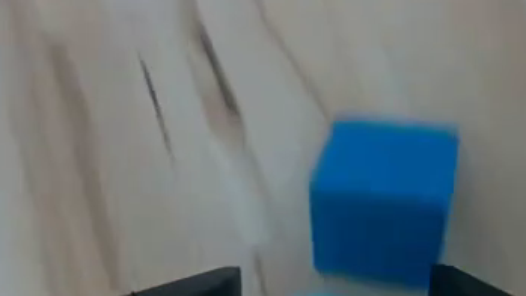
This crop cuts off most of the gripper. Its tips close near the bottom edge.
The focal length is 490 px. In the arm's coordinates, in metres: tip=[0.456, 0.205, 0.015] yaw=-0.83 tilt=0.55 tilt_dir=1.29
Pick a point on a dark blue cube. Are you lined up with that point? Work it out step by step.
Dark blue cube: at (383, 200)
Going straight down, the gripper lands at: (348, 285)
Error right in the image ≈ 0.012 m
Error up in the image ≈ 0.019 m
Image right, in the arm's axes = (cos(yaw), sin(yaw)) = (cos(-0.83), sin(-0.83)) = (0.675, -0.738)
Image up, in the arm's axes = (-sin(yaw), cos(yaw)) = (0.738, 0.675)
Move = error right × image right + error up × image up = 0.012 × (0.675, -0.738) + 0.019 × (0.738, 0.675) = (0.022, 0.004) m
Target = tip + move = (0.456, 0.205) + (0.022, 0.004) = (0.478, 0.209) m
Distance to move = √(0.022² + 0.004²) = 0.022 m
Lined up (within 0.02 m)? 0.022 ≥ 0.02, so no
